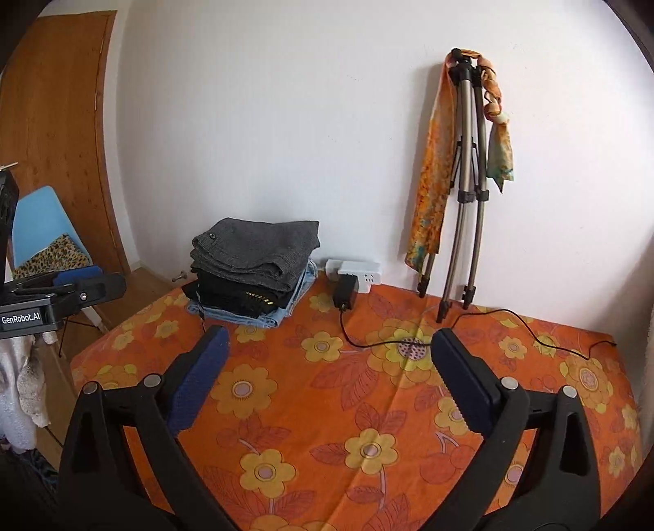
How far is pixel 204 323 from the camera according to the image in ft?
1.58

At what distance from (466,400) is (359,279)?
1.578 ft

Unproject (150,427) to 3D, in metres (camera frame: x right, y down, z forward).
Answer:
(-0.046, 0.044, 0.042)

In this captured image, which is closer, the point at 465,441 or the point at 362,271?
the point at 465,441

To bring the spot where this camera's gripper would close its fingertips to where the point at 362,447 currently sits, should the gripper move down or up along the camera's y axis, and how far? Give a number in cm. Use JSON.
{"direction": "down", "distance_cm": 20.5}

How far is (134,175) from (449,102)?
1466mm

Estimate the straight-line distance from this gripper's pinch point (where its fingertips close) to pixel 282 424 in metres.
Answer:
0.26

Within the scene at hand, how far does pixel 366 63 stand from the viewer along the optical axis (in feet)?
1.32

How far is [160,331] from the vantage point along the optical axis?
45.7cm

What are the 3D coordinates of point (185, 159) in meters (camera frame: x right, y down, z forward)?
(-0.525, -0.366, 0.770)

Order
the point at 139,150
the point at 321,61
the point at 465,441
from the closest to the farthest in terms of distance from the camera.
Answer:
the point at 465,441 → the point at 321,61 → the point at 139,150

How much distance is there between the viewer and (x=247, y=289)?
456 millimetres

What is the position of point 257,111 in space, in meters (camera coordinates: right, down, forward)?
(-0.185, -0.386, 0.561)

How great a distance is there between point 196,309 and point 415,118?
2.008 feet

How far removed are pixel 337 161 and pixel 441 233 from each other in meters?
0.28

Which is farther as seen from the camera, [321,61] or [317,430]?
[321,61]

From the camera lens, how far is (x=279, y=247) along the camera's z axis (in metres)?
0.51

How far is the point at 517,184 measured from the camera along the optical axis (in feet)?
1.23

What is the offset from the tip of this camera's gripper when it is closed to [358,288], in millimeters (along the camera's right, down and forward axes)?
(66, 30, 432)

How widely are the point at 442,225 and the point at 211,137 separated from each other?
0.71 metres

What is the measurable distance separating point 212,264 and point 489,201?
580 millimetres

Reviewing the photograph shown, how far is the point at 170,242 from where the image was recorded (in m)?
1.07

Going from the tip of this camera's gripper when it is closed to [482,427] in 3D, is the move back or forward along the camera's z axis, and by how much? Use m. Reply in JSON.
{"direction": "back", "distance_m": 0.073}

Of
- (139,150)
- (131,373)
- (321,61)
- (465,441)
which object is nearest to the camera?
(465,441)

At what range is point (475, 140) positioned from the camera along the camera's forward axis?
0.36 metres

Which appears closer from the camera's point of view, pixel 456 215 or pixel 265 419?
pixel 265 419

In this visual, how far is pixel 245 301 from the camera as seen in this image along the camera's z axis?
0.46 metres
